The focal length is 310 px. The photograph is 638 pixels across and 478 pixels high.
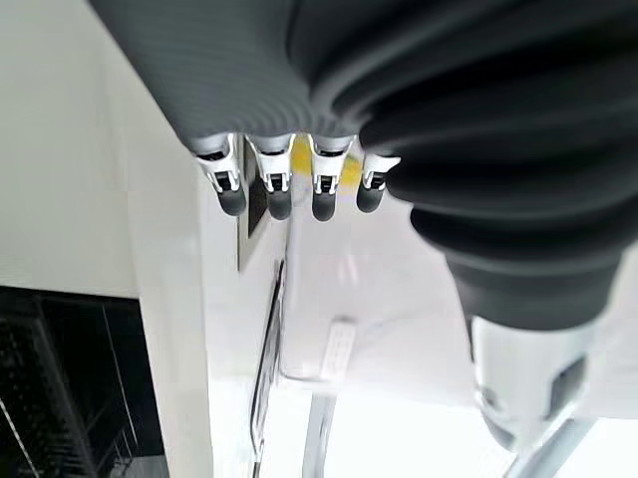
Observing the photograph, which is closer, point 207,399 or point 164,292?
point 164,292

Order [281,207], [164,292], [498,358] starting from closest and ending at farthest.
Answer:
1. [498,358]
2. [281,207]
3. [164,292]

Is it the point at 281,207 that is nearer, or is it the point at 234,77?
the point at 234,77

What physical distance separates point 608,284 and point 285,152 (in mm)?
119

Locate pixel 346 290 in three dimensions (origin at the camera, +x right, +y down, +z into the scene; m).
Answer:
(0.063, 0.092, 0.857)

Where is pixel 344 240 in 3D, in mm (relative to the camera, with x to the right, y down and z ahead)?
(53, -43, 791)

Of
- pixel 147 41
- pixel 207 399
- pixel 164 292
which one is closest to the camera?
pixel 147 41

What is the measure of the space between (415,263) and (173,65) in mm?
789

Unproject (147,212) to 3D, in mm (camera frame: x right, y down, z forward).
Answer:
(-108, -27, 191)

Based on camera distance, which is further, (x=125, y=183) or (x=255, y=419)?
(x=255, y=419)

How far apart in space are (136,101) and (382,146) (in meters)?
0.155

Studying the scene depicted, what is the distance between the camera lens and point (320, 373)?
98.1 cm

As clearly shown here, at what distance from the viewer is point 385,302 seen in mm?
862

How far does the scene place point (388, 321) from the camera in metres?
0.886

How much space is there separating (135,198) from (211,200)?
0.044 meters

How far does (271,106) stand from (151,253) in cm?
16.9

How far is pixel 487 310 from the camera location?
2.87 inches

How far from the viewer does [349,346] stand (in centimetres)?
93.2

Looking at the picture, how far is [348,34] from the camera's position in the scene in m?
0.051

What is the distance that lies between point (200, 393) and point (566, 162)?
289mm

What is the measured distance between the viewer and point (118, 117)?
171 millimetres

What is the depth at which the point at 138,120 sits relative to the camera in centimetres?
16.6

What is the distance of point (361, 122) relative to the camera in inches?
2.76
